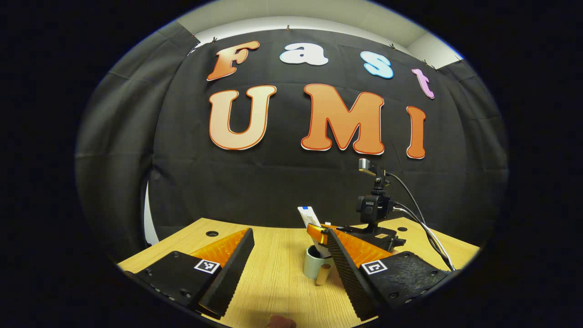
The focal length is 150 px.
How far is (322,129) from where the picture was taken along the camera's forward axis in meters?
0.547

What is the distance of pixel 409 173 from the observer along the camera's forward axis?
513 millimetres

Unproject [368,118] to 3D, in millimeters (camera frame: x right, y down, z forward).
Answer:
(341, -241, 541)

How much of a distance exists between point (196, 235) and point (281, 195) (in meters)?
0.407

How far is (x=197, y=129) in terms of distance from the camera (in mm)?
556

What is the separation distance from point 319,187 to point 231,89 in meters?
0.628

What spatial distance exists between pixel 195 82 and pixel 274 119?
0.540 meters

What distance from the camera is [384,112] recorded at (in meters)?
0.545

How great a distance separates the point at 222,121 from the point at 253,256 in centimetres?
59.3

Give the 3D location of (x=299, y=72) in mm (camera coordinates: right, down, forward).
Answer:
(41, -477, 520)

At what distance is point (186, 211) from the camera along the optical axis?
23.12 inches

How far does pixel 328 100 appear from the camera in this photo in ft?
1.748

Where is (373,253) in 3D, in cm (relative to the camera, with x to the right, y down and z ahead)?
(6.5, 7.7, 8.1)

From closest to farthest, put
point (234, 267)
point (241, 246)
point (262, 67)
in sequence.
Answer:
point (234, 267)
point (241, 246)
point (262, 67)

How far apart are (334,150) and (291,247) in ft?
1.473

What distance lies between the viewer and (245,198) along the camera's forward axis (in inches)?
23.02

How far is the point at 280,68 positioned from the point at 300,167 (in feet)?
1.709

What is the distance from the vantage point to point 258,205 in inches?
23.19

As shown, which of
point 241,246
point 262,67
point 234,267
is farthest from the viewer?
point 262,67

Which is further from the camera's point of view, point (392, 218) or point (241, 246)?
point (392, 218)

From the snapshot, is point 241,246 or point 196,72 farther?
point 196,72

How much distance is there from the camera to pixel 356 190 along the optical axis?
1.944 ft

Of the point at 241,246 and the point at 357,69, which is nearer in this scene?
the point at 241,246
